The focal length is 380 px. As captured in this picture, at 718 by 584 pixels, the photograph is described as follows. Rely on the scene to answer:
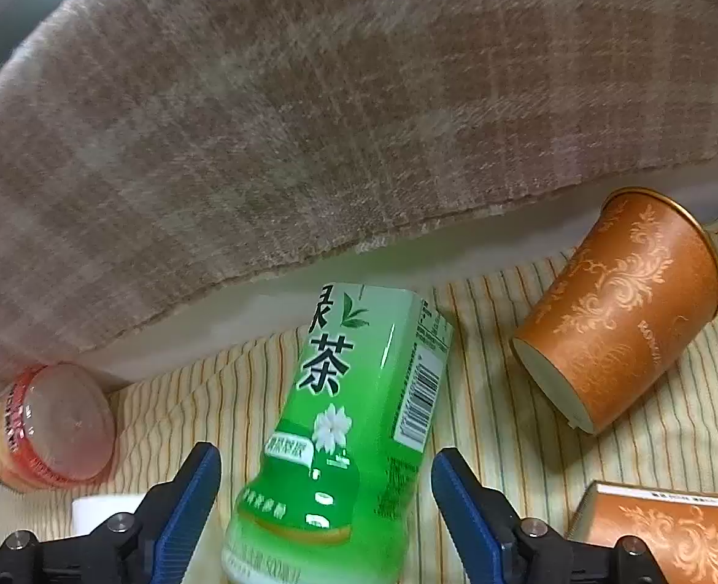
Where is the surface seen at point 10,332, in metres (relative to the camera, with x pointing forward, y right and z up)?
(0.142, -0.190, -0.014)

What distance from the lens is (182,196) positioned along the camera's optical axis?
113mm

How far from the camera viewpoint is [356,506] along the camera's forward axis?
3.73 inches

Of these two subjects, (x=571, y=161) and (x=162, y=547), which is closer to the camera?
(x=162, y=547)

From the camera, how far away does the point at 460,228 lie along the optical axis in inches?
5.93

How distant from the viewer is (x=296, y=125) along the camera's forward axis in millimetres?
101

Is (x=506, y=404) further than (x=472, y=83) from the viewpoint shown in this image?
Yes

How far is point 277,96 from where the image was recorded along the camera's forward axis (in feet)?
0.304

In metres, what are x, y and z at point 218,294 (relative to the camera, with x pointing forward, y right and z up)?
(0.165, -0.063, 0.000)

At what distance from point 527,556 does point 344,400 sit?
0.223 ft

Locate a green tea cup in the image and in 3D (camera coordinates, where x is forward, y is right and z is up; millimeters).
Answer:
[349,414], at (107, -2, -36)

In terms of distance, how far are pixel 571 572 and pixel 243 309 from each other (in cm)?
17.0

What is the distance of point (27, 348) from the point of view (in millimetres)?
156

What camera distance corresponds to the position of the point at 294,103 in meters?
0.095

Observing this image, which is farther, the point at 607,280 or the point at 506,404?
the point at 506,404

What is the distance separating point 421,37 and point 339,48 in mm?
22

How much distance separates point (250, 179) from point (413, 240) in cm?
7.1

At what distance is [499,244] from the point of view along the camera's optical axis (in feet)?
0.526
